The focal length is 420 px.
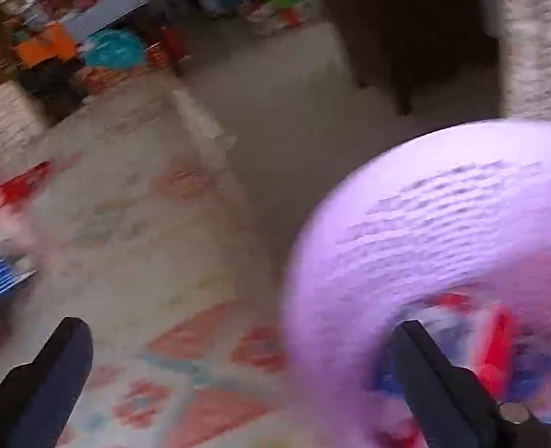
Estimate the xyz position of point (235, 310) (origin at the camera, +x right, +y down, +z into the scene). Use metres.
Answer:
(-0.023, 0.051, 0.246)

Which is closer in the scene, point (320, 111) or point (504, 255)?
point (504, 255)

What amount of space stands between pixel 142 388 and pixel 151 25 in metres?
3.225

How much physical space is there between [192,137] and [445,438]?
41.1 centimetres

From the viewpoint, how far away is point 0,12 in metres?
2.356

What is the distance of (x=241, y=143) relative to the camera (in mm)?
1917

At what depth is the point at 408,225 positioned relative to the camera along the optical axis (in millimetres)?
286

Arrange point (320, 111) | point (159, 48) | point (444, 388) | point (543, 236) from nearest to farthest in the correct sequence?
point (444, 388) < point (543, 236) < point (320, 111) < point (159, 48)

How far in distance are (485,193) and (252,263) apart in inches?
6.67

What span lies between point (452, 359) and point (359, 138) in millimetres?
1400

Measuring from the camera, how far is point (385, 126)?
61.94 inches

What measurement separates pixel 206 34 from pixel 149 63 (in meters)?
1.087

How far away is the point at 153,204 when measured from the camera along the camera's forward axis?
14.46 inches

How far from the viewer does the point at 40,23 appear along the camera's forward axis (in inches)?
96.89

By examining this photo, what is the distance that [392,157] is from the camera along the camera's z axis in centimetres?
25.1

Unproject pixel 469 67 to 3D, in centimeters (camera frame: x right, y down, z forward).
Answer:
(84.2, -65.2, 158.4)

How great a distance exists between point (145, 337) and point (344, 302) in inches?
5.07

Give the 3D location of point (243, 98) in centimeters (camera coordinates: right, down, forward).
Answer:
(-17.3, -69.3, 225.5)

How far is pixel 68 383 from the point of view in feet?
0.294

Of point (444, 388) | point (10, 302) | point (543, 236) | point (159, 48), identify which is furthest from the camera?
point (159, 48)

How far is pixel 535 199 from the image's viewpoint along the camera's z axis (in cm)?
25.3

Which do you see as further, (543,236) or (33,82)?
(33,82)
